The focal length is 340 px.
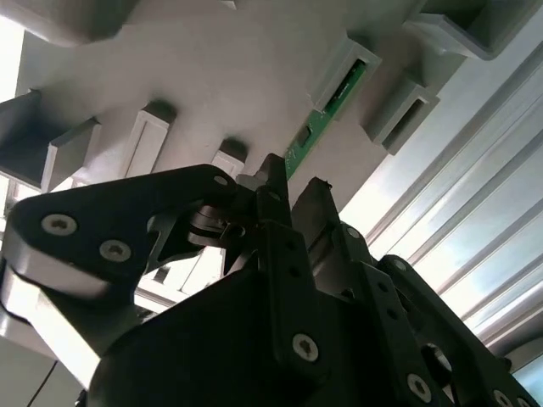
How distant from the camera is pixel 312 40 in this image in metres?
0.171

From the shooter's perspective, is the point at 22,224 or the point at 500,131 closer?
the point at 22,224

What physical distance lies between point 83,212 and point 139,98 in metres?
0.132

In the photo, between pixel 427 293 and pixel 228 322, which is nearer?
pixel 228 322

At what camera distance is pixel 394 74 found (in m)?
0.177

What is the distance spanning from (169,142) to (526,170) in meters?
0.223

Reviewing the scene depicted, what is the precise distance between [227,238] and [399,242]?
0.558 feet

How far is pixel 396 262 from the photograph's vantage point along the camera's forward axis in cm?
12.3

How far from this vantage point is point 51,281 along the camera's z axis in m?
0.066

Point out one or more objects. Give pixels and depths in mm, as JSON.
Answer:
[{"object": "green ram", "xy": [327, 114], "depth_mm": 170}]

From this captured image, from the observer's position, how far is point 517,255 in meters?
0.245

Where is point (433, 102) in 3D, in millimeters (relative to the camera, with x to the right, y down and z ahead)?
(80, -48, 162)

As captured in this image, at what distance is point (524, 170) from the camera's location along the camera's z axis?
0.209 m

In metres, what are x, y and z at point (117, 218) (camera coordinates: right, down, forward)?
(-0.036, 0.004, 0.080)

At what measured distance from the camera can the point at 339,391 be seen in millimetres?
66

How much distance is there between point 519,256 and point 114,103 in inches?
11.60

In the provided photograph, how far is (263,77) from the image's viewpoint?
18.1cm

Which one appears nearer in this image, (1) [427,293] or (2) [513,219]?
(1) [427,293]
